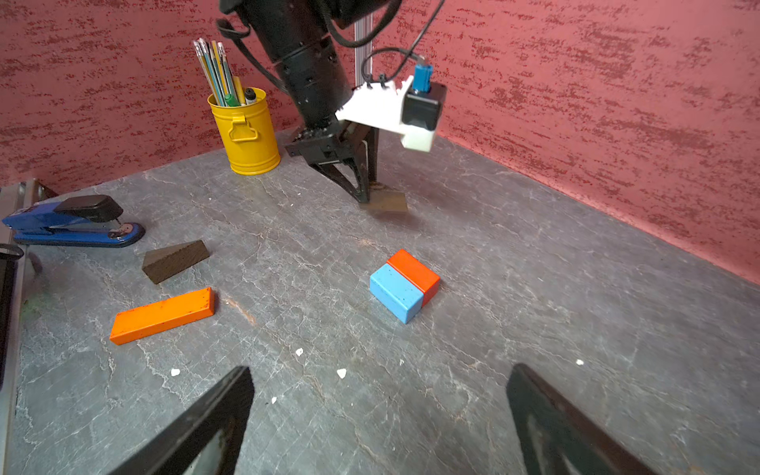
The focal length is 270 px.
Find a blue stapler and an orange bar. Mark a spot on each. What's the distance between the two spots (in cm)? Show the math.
Blue stapler: pixel (77, 221), depth ≈ 34.9 cm
Orange bar: pixel (141, 322), depth ≈ 27.3 cm
Offset in the image plane ≈ 18.0 cm
Depth offset = 34.9 - 27.3 = 7.6 cm
Straight-line distance = √(offset in the image plane² + depth offset²) = √(18.0² + 7.6²) = 19.5 cm
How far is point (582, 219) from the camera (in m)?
0.43
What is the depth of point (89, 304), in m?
0.30
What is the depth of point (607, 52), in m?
0.38
